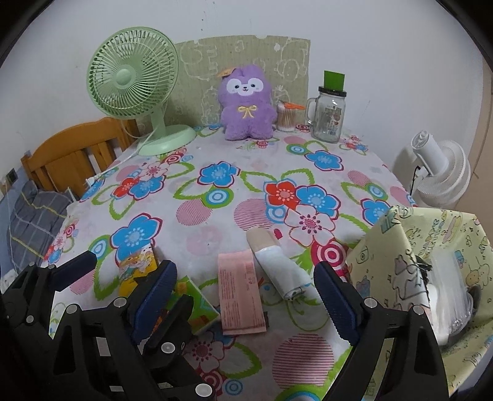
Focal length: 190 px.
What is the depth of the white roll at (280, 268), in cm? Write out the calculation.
Real span: about 3.0 cm
Opposite edges: (268, 277), (293, 260)
Apparent span = sqrt((293 - 268)^2 + (277 - 260)^2) = 30 px
Depth = focal length * real span / apparent span = 190 * 3.0 / 30 = 19.0 cm
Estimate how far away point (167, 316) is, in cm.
8.8
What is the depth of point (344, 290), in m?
0.077
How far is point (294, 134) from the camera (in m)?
0.465
